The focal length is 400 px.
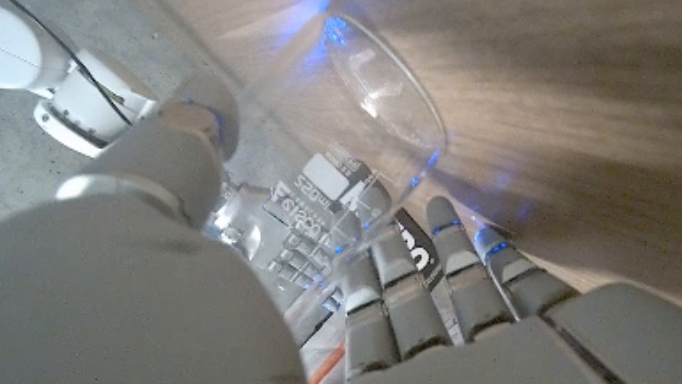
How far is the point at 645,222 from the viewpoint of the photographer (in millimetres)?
87

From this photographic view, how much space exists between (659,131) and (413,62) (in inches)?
3.01

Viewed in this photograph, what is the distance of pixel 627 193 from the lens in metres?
0.085

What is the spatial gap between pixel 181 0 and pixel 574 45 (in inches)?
15.35

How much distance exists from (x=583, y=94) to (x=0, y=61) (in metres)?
0.471

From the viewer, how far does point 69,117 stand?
0.439 metres

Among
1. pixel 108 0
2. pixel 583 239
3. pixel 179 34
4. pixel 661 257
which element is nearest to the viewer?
pixel 661 257

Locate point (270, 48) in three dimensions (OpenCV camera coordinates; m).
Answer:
(-0.039, -0.079, 0.271)

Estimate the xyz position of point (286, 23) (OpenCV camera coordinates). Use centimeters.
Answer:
(-2.2, -7.1, 20.6)

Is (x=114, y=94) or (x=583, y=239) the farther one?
(x=114, y=94)

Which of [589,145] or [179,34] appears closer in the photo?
[589,145]

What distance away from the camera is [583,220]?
4.36 inches

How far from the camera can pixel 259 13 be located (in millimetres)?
231

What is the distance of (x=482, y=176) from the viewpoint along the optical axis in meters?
0.148

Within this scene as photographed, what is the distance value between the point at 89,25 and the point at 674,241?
3.142ft

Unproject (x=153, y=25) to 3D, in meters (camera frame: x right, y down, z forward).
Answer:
(-0.330, -0.274, 0.864)

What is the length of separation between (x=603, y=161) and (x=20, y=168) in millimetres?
984

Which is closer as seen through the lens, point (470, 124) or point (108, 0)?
point (470, 124)

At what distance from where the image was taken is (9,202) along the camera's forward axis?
859 mm

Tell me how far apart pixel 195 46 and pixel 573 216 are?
0.569 metres

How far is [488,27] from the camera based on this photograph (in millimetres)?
88

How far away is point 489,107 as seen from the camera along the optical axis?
0.110 meters

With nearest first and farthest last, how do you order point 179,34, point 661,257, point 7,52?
point 661,257 → point 7,52 → point 179,34
